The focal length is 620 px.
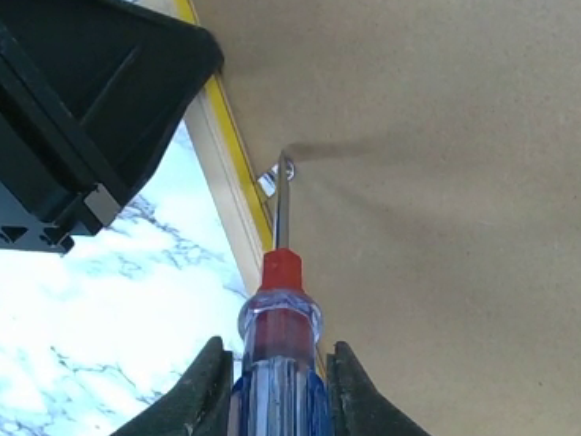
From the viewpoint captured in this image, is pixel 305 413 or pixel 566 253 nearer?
pixel 305 413

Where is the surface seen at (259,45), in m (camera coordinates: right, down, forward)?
(-0.010, -0.058, 0.217)

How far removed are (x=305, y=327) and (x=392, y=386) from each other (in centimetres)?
10.8

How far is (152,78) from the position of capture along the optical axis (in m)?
0.196

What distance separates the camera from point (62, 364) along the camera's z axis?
36.0 cm

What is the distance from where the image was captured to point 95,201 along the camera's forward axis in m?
0.153

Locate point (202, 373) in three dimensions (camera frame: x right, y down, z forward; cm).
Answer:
(-1.6, 2.9, 11.3)

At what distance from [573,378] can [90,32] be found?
0.182 m

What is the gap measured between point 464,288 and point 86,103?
0.131 m

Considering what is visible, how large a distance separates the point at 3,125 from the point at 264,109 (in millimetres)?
101

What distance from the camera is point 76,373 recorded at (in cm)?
35.6

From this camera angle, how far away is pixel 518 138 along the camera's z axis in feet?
0.596

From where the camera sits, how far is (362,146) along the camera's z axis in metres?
0.209

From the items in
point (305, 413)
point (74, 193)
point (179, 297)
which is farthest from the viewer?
point (179, 297)

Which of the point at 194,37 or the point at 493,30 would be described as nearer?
the point at 493,30

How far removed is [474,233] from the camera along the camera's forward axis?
0.649ft

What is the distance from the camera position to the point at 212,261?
0.273 m

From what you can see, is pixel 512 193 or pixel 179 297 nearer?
pixel 512 193

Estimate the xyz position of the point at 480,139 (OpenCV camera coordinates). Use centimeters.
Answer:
(5.8, -2.3, 18.8)

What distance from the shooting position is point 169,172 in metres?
0.270

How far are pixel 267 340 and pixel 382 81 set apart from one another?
0.102 m

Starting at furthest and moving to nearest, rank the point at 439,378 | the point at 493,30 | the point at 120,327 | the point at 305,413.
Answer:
the point at 120,327 > the point at 439,378 > the point at 493,30 > the point at 305,413

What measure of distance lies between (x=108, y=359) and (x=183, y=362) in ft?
0.184
